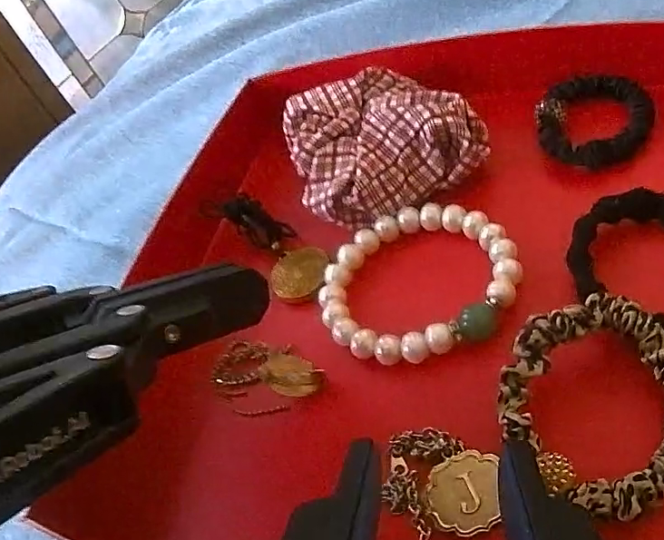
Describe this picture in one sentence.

A red tray on a light blue cloth holds scrunchies, a beaded bracelet and gold-coloured jewellery, with black robot gripper parts reaching in from the left and bottom.

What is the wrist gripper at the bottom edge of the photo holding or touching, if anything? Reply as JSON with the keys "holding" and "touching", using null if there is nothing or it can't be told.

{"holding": null, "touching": null}

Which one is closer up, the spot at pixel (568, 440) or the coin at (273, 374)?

spot at pixel (568, 440)

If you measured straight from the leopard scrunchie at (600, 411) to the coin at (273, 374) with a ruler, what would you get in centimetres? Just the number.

10.7

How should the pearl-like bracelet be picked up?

Grip it gently by a few beads and lift slowly, so the strand isn't stretched or snapped.

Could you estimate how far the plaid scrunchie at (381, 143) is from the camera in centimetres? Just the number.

20.9

